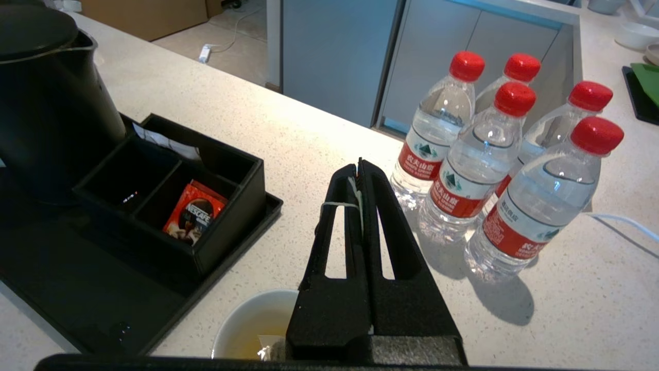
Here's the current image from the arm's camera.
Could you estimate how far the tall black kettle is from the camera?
0.356 m

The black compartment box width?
0.181 m

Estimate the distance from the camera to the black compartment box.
0.411 m

